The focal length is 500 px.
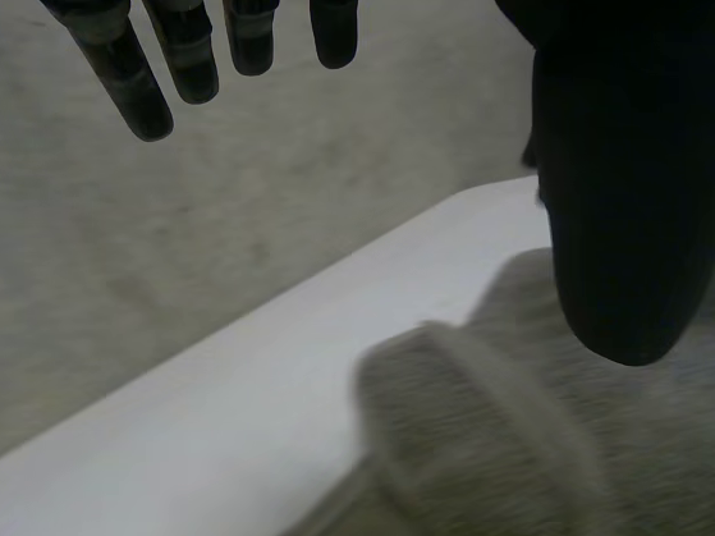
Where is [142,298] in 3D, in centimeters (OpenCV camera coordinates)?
(-27.2, 3.9, 63.2)

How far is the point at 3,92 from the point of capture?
1.802 ft

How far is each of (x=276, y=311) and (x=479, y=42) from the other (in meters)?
0.717

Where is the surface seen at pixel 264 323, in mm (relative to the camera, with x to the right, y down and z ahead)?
(-120, 70, 646)

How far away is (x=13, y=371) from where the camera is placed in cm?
55.0

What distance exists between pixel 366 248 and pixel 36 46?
0.511 metres

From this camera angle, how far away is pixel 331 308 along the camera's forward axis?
606 mm

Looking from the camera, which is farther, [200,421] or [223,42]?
[223,42]

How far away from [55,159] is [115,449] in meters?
0.344

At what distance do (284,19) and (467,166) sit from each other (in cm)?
44.3

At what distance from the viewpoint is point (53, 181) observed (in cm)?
57.6

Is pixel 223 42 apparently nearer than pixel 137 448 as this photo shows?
No

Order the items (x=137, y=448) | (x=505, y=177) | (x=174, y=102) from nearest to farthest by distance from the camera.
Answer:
(x=137, y=448)
(x=174, y=102)
(x=505, y=177)

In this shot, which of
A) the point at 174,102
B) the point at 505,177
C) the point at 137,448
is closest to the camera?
the point at 137,448

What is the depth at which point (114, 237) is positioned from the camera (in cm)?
61.4

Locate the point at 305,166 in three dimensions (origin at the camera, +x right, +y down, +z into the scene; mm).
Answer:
(-81, -157, 776)

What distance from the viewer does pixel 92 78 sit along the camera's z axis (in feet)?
1.977

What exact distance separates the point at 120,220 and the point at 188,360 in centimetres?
19.3

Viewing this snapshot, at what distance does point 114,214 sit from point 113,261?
59 mm

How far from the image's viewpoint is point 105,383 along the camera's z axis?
1.981 ft

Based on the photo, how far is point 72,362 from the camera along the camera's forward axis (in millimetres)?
584

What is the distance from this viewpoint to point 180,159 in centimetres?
66.4

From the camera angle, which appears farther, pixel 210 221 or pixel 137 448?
pixel 210 221
